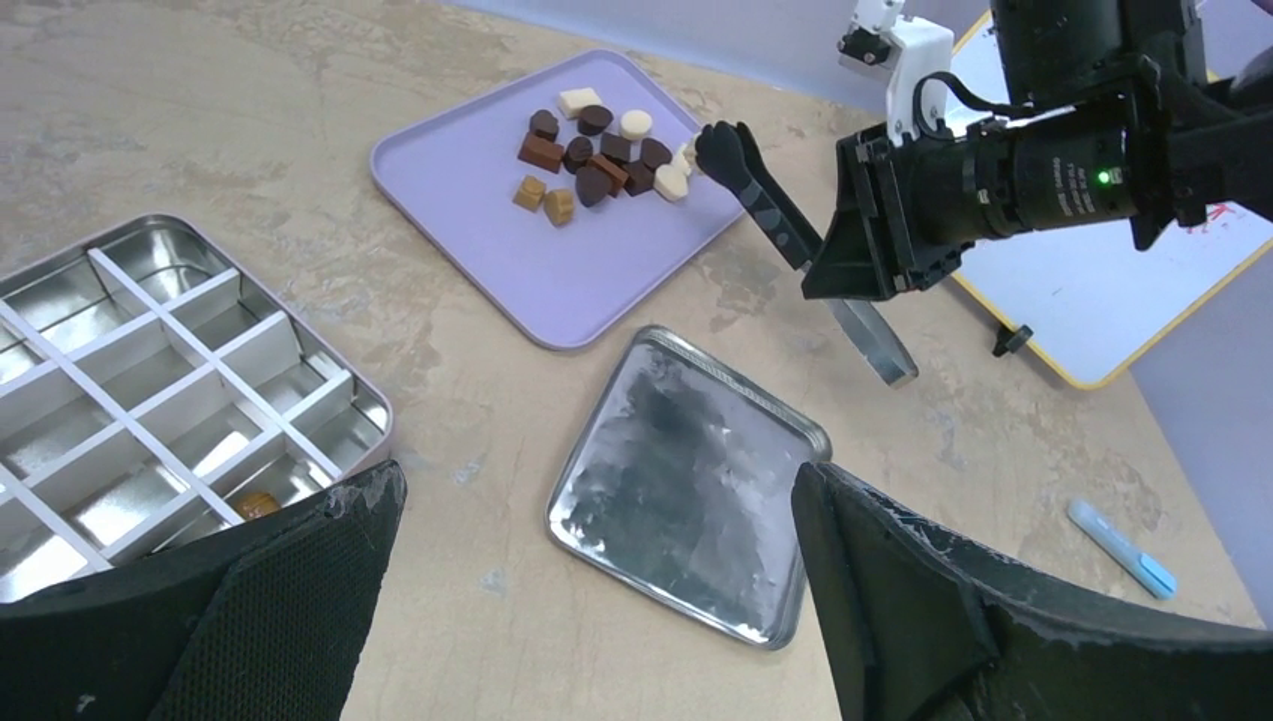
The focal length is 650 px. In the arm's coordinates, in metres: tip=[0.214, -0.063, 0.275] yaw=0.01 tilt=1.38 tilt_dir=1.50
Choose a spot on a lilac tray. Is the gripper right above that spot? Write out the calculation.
Lilac tray: at (563, 277)
Where the gripper would land: (457, 637)
Offset right in the image ≈ 0.042 m
Offset up in the image ≈ 0.262 m
Image right, in the arm's axes = (cos(yaw), sin(yaw)) = (cos(0.01), sin(0.01)) = (1.000, 0.010)
Image up, in the arm's axes = (-sin(yaw), cos(yaw)) = (-0.010, 1.000)
Move = offset right * image right + offset up * image up = 0.042 * (1.000, 0.010) + 0.262 * (-0.010, 1.000) = (0.039, 0.262) m
Target = tip + move = (0.214, -0.063) + (0.039, 0.262) = (0.253, 0.199) m
Length of the move = sqrt(0.039^2 + 0.262^2) = 0.265 m
Lined up (within 0.02 m)? 0.265 >= 0.02, so no
